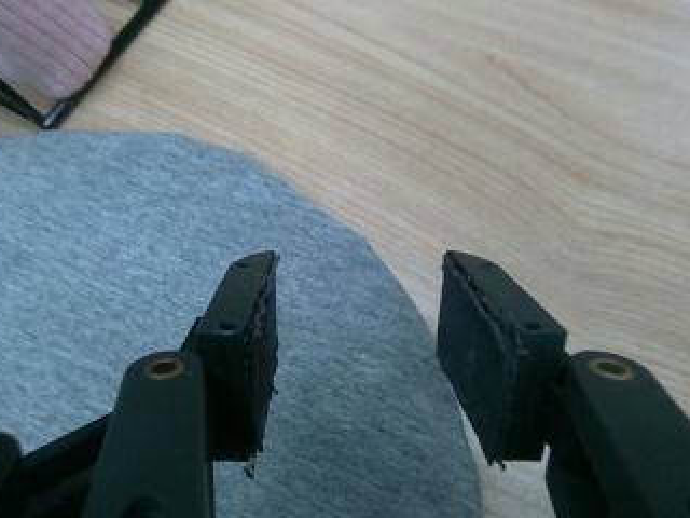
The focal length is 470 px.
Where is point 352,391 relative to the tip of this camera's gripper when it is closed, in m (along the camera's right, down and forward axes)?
(-0.001, 0.028, 0.009)

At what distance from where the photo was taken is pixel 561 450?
6.7 cm

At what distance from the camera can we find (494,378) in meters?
0.08

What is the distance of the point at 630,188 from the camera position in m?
0.15

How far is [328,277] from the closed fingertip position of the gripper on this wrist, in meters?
0.02

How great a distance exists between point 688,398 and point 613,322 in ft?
0.08

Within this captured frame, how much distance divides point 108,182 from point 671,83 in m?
0.19

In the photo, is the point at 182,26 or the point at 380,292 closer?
the point at 380,292

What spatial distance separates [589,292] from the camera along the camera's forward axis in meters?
0.14

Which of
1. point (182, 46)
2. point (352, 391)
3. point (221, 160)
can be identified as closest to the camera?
point (352, 391)

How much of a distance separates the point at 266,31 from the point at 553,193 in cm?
11.5

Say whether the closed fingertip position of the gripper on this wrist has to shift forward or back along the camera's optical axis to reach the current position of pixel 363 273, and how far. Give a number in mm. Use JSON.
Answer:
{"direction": "forward", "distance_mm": 18}

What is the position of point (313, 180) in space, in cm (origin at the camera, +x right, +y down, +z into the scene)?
(-1.0, -2.5, 15.0)

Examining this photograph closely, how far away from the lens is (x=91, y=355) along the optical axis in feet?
0.42

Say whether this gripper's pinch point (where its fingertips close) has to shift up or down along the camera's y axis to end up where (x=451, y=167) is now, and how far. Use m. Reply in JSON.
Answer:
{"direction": "up", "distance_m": 0.036}

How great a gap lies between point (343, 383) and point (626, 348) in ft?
0.26

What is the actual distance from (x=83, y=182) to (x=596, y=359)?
145mm

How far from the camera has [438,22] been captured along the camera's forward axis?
0.559 feet

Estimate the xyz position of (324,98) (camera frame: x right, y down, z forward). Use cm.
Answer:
(-0.7, -5.5, 16.0)

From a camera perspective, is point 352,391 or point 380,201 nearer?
point 352,391

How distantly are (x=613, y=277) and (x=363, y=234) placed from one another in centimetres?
7.3

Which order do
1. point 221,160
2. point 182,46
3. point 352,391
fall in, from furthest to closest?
point 182,46 → point 221,160 → point 352,391

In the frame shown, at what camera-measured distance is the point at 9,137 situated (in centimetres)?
14.8

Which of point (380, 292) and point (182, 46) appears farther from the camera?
point (182, 46)

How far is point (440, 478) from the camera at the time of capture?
0.12 m

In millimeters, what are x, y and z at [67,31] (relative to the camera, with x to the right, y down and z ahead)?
(-93, -77, 152)

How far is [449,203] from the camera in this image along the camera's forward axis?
0.481ft
